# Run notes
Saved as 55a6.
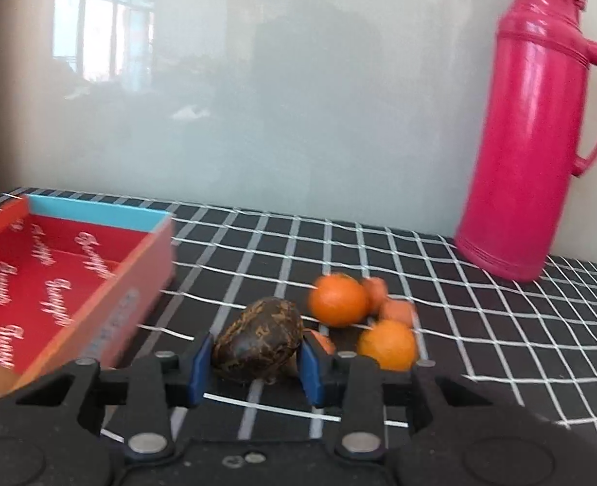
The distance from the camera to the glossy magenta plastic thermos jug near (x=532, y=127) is thirteen inches.
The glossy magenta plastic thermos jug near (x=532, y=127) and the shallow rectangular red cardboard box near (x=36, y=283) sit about twenty-one inches from each other.
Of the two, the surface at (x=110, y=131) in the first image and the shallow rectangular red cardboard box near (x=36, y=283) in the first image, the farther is the surface at (x=110, y=131) in the first image.
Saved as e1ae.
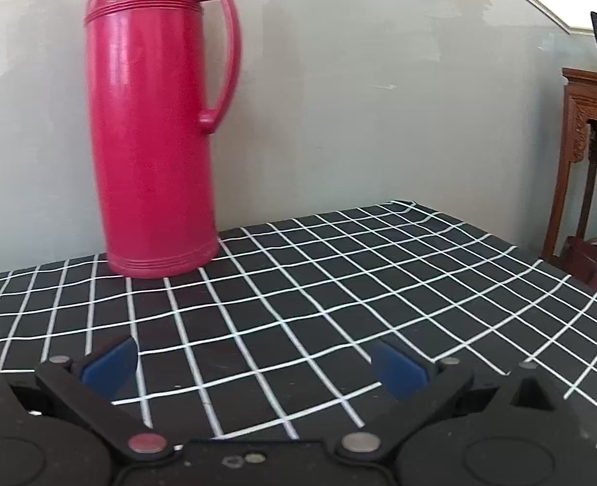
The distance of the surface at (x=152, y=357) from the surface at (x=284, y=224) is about twelve inches.
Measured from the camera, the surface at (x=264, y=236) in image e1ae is eighteen inches away.
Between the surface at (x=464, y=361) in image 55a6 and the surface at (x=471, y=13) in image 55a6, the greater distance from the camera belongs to the surface at (x=471, y=13) in image 55a6.
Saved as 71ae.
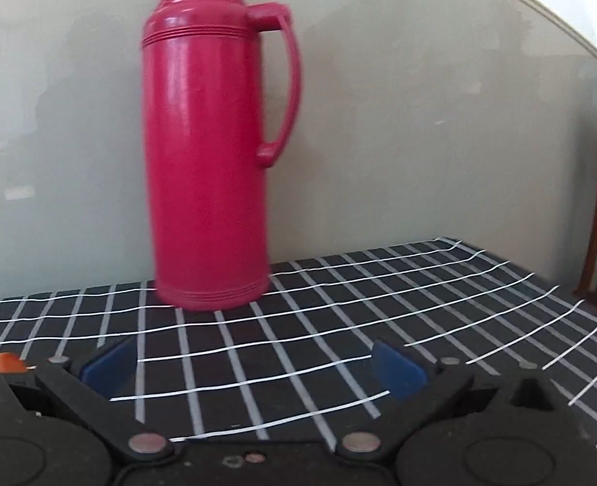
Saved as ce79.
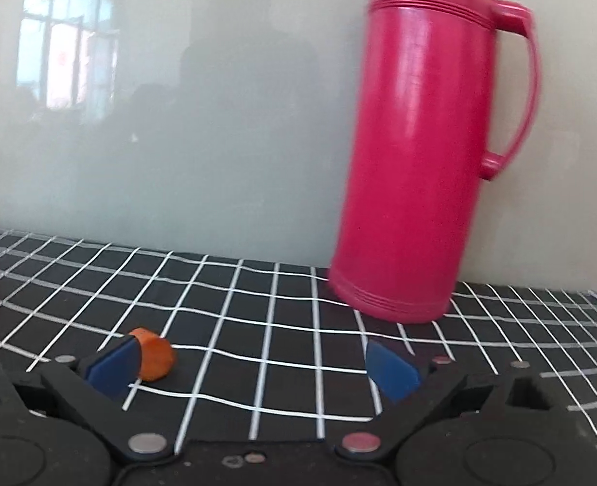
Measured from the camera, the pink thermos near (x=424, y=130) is eleven inches away.
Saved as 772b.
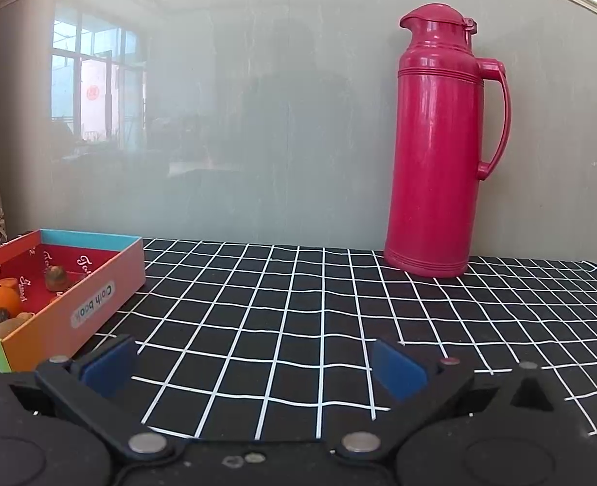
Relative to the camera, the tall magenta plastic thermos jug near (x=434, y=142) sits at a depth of eighteen inches.
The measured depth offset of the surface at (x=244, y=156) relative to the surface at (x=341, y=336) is ten inches.
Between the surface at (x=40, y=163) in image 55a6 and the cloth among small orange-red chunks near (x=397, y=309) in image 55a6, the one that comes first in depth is the cloth among small orange-red chunks near (x=397, y=309) in image 55a6.
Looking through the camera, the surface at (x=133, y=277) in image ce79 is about thirteen inches away.
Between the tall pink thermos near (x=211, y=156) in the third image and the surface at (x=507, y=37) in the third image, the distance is twenty-seven inches.
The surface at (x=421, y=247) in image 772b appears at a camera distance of nineteen inches.
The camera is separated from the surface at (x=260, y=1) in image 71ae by sixteen inches.
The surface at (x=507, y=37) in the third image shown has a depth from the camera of twenty-three inches.
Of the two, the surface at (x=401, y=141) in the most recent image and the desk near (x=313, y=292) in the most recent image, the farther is the surface at (x=401, y=141) in the most recent image.
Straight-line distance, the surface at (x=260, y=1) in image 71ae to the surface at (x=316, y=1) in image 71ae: three inches.
